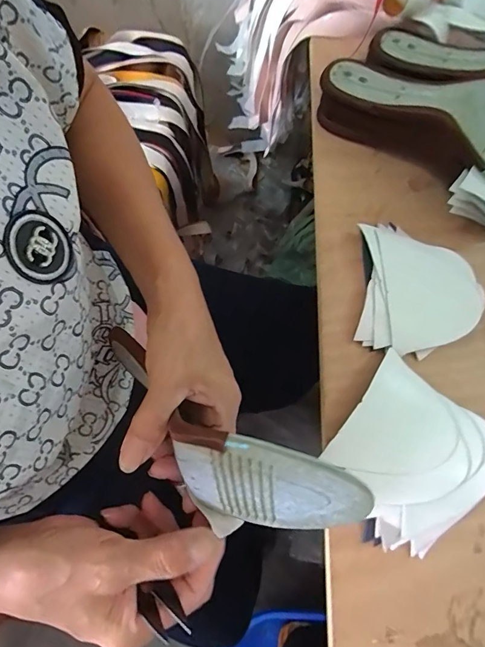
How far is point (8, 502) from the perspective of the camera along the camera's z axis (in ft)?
0.980

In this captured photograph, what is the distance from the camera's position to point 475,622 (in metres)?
0.313

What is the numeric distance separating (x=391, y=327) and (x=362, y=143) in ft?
0.671

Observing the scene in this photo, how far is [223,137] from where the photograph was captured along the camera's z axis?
1090 mm

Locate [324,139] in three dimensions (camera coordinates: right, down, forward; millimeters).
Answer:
(88, -202, 419)

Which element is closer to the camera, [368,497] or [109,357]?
[368,497]

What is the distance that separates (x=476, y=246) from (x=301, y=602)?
0.893 m

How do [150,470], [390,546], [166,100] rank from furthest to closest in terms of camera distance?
1. [166,100]
2. [390,546]
3. [150,470]

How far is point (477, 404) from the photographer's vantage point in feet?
1.147

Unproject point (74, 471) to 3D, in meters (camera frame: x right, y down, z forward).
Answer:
(-0.160, 0.140, 0.357)

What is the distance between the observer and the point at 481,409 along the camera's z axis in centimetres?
34.9

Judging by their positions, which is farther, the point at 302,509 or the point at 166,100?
the point at 166,100

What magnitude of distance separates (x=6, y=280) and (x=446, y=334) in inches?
13.79

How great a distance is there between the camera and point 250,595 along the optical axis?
20.70 inches

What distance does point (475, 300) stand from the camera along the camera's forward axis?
364mm

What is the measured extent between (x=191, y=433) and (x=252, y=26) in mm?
610

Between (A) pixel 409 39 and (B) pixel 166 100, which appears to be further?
(B) pixel 166 100

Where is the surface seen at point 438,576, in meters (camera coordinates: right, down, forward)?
(0.160, 0.208, 0.319)

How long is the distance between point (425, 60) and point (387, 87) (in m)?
0.077

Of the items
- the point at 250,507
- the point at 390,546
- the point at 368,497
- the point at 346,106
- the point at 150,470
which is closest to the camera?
the point at 368,497

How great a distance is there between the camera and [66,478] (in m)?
0.351

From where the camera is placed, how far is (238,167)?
1117 mm

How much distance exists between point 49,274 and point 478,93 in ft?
1.251
